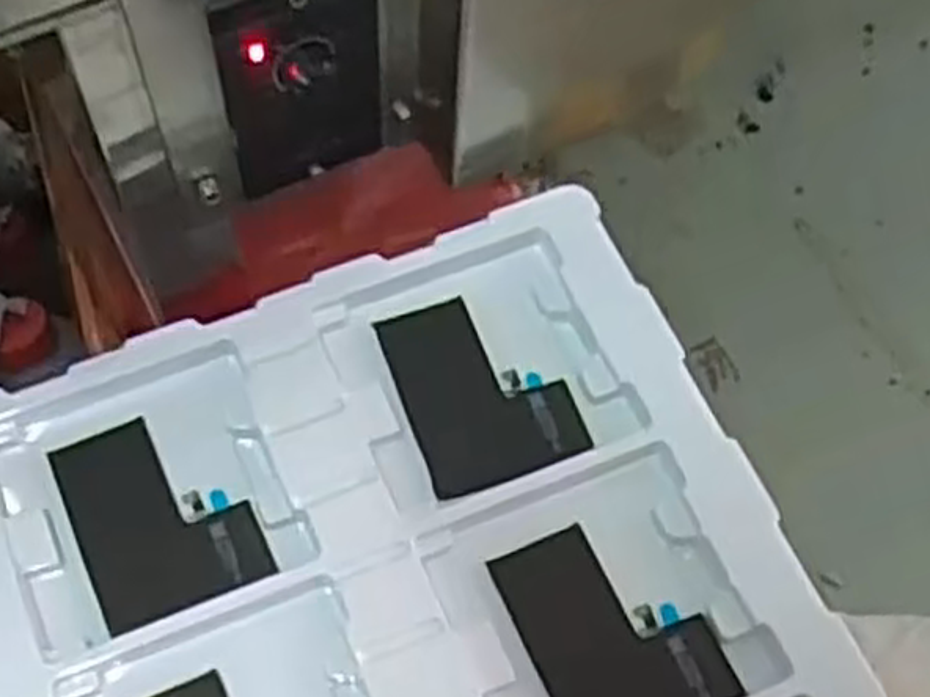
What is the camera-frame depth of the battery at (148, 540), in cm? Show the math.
Edge pixels: (124, 423), (197, 605)
Actual size across the view ≈ 7.0 cm
Size in the image = √((197 − 124)² + (605 − 423)²) = 196 px
Focal length ≈ 1140 px
Distance = focal length × actual size ÷ size in the image = 1140 × 7.0 ÷ 196 = 40.7 cm
